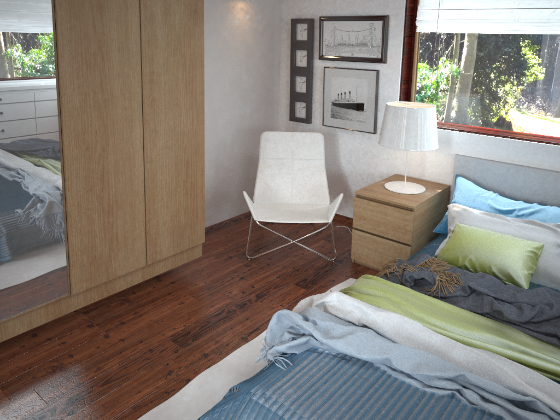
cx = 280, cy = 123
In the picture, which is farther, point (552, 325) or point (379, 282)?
point (379, 282)

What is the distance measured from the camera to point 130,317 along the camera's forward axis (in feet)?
8.56

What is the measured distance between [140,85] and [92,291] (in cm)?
112

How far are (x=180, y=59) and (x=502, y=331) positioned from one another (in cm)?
206

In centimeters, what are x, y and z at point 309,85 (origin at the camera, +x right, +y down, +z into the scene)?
(25, -33, 409)

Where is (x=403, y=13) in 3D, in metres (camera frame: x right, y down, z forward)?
(0.91, -0.81, 3.52)

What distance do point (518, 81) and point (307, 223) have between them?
6.36 ft

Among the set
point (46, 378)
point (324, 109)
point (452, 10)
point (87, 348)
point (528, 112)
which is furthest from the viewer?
point (324, 109)

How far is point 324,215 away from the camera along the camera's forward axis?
10.9 feet

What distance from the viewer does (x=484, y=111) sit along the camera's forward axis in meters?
3.37

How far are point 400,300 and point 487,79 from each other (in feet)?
6.17

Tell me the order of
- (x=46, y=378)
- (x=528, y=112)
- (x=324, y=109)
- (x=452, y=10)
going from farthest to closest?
1. (x=324, y=109)
2. (x=452, y=10)
3. (x=528, y=112)
4. (x=46, y=378)

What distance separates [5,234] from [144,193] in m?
0.72

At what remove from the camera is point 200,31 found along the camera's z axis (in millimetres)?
2806

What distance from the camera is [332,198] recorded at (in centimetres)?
413

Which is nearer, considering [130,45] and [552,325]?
[552,325]

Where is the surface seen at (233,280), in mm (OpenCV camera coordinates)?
(-298, 998, 3037)

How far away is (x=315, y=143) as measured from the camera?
12.3 ft

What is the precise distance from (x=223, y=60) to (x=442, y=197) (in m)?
1.94

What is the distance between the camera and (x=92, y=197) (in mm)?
2408

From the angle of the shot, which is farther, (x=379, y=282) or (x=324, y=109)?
(x=324, y=109)

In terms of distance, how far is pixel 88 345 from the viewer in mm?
2366

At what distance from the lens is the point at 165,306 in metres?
2.72
